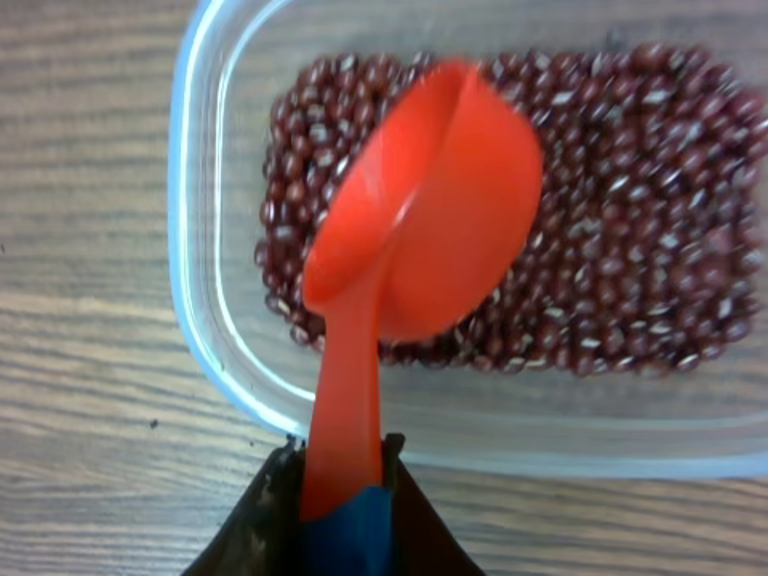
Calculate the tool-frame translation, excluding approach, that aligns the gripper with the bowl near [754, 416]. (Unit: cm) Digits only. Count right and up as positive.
(+13.9, -4.3)

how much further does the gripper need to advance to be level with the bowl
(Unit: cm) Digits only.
7.1

